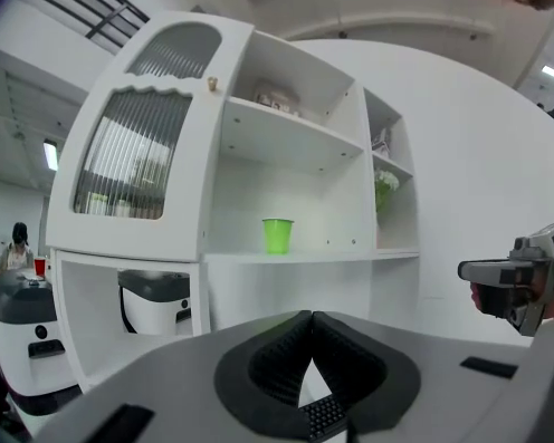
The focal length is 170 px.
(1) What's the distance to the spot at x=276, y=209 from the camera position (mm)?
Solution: 578 mm
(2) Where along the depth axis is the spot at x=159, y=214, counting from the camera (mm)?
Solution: 251 mm
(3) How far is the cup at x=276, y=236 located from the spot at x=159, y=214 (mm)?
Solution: 223 mm
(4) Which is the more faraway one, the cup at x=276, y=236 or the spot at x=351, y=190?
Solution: the spot at x=351, y=190
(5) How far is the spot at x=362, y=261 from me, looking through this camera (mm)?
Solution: 753 mm
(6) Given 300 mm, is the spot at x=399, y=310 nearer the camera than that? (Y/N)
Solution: N
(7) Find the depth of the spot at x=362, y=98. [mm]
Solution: 467 mm
